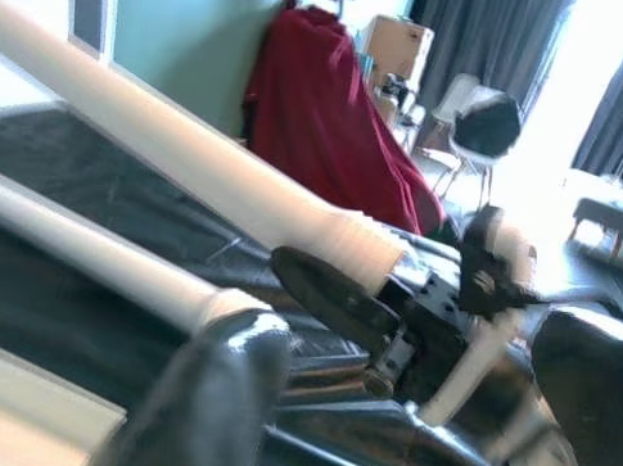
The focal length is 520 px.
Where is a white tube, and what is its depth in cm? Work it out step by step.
Pixel: (240, 188)
Edge pixels: (147, 162), (179, 109)
Size in the image = sqrt((179 - 147)^2 + (162 - 109)^2) = 62 px
Physical size: about 3.4 cm
Distance from the camera = focal length * physical size / size in the image = 520 * 3.4 / 62 = 28.5 cm
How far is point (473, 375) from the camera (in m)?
0.240
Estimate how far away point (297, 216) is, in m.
0.259
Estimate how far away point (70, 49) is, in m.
0.304
